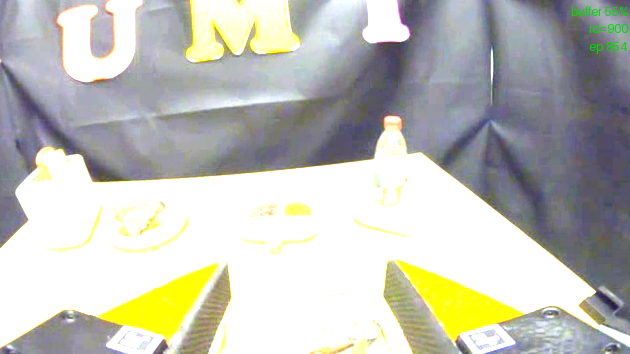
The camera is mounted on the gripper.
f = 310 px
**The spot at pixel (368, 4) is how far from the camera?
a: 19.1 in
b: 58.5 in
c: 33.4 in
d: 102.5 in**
c

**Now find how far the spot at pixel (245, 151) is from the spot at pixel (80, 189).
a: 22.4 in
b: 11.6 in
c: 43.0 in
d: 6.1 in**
a

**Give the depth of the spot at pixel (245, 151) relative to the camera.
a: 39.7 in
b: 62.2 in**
a

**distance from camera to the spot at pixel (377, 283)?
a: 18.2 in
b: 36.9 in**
a

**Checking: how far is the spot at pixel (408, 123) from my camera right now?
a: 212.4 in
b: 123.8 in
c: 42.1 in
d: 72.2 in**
c

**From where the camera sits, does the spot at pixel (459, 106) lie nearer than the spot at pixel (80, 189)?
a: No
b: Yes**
a

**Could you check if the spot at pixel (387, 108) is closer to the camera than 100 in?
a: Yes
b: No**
a

